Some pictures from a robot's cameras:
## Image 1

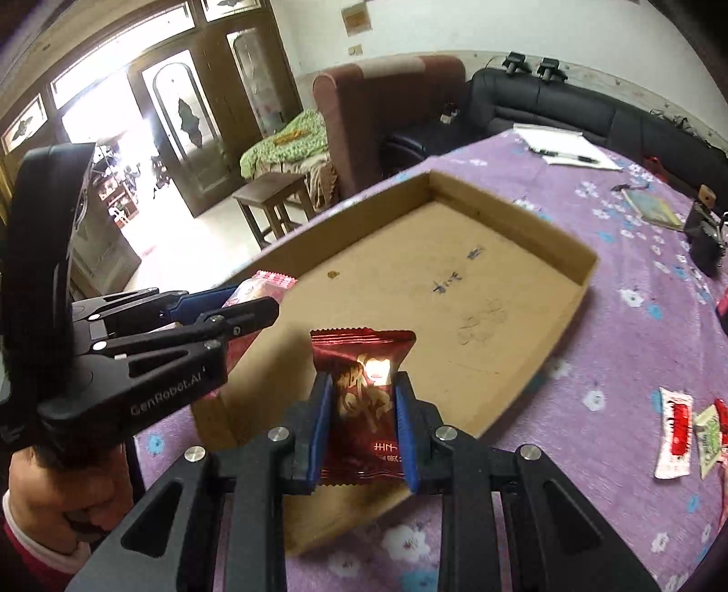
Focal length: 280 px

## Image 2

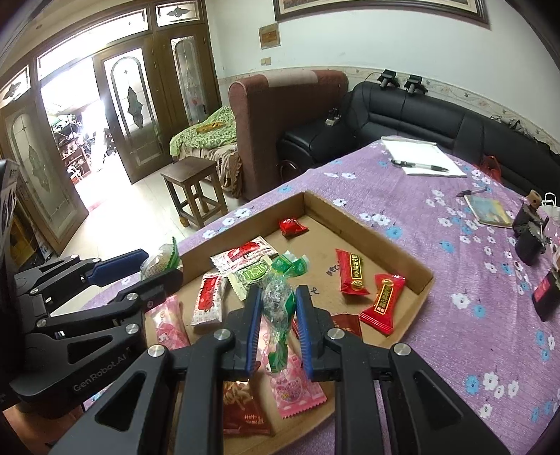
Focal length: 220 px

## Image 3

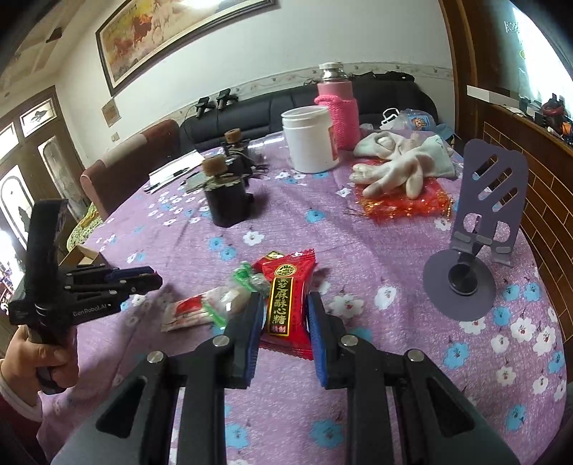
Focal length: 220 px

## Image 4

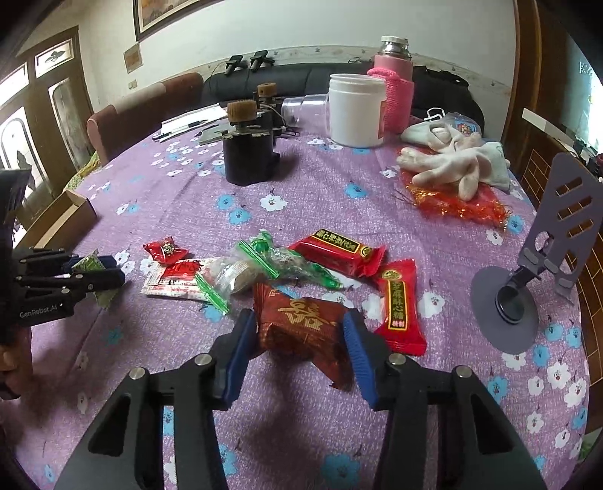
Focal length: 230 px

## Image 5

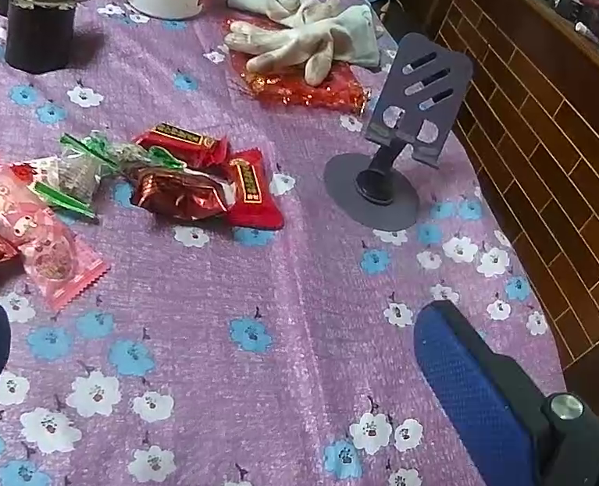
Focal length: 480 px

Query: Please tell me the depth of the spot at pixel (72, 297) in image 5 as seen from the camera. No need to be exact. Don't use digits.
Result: Twenty-three centimetres.
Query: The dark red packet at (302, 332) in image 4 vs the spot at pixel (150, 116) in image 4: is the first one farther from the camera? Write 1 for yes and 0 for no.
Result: 0
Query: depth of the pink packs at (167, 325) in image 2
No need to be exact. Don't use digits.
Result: Eighteen centimetres.
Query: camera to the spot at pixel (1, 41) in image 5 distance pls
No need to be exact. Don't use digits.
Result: Thirty-three centimetres.
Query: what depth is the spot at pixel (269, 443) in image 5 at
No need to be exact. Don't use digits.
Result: Twenty-two centimetres.
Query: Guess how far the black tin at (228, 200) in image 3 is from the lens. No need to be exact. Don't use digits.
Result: Twenty-eight centimetres.
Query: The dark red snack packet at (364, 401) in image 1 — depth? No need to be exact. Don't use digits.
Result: Ten centimetres.
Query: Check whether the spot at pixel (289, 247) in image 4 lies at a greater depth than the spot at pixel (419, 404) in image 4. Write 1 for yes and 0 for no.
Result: 1
